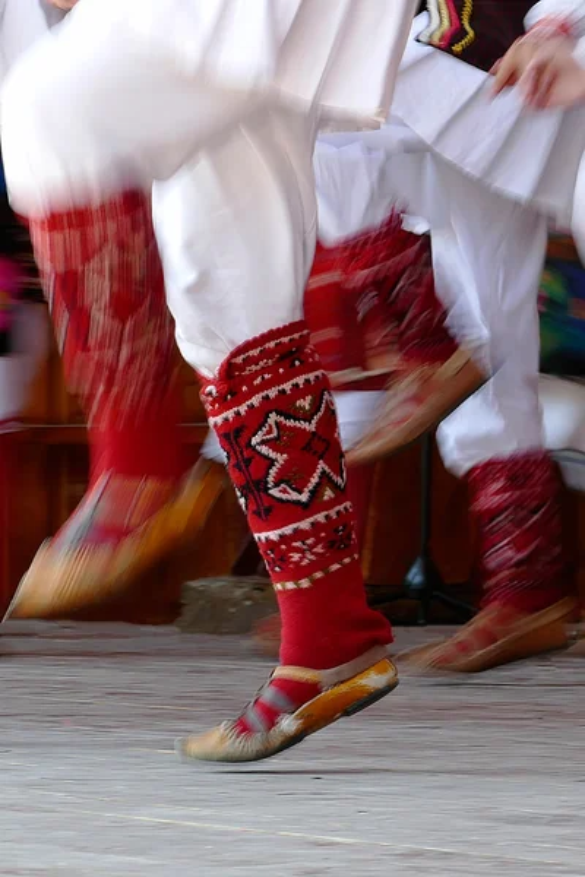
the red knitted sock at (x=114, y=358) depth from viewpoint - 10.0 feet
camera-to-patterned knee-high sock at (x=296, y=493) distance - 8.9 feet
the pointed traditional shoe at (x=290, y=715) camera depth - 9.0 feet
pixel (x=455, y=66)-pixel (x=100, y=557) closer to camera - pixel (x=100, y=557)
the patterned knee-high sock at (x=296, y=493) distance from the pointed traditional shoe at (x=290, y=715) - 0.8 feet
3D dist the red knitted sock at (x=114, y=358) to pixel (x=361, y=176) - 3.9 feet
